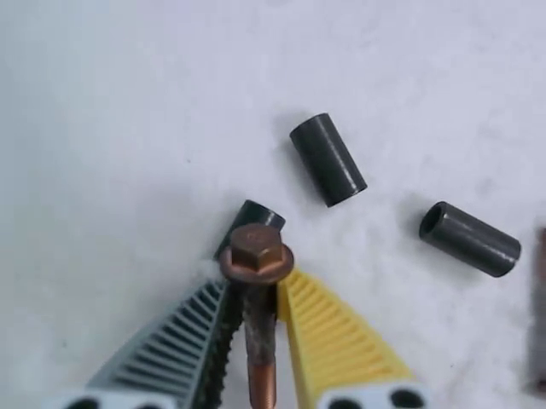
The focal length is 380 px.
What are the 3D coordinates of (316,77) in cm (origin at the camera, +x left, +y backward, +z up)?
(-2.0, -18.2, 6.1)

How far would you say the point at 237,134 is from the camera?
0.172 m

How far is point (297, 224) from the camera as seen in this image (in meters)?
0.165

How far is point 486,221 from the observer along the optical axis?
173 millimetres

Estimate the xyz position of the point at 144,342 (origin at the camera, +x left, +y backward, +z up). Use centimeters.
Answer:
(3.1, -9.3, -3.3)

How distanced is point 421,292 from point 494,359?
0.042 m

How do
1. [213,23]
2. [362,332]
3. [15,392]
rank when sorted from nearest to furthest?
[362,332] < [15,392] < [213,23]

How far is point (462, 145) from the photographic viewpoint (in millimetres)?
180

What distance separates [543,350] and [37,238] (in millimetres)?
219

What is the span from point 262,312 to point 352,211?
70 mm

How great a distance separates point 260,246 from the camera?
0.365ft

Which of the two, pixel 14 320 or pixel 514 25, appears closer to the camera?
pixel 14 320

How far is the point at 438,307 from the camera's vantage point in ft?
0.542

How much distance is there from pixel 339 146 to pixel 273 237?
0.189 ft

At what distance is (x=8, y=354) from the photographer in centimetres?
14.9

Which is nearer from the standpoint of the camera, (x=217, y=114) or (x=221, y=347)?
(x=221, y=347)

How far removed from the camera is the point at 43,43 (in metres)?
0.175

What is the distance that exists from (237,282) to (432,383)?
0.342 ft

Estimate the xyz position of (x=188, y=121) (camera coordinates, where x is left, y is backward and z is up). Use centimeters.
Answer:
(3.8, -17.1, 3.8)

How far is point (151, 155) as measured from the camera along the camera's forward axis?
0.546 feet

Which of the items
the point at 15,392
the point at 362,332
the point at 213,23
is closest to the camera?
the point at 362,332
